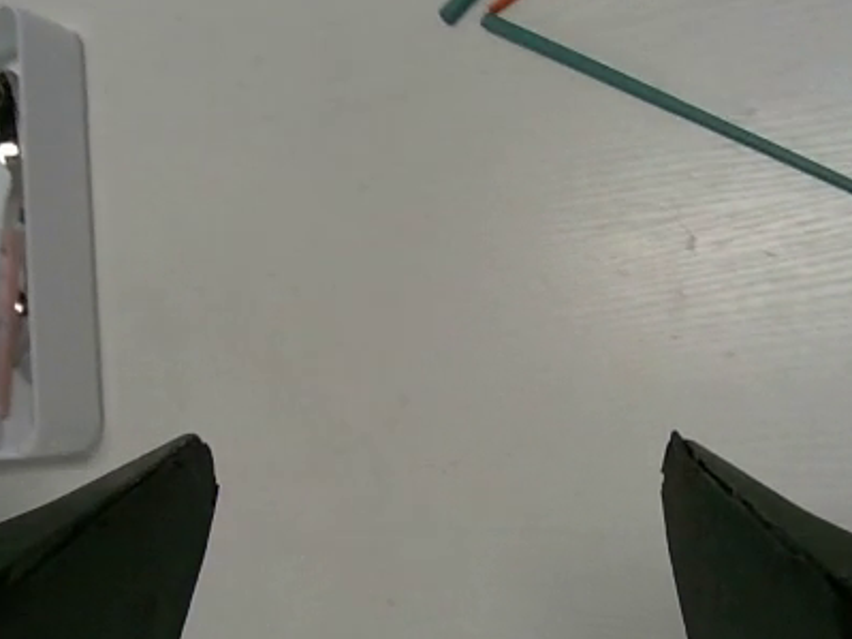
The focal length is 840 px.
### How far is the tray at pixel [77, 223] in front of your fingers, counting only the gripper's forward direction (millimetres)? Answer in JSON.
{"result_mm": 299}

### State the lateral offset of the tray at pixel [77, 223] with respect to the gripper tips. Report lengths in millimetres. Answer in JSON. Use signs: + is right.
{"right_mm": -234}

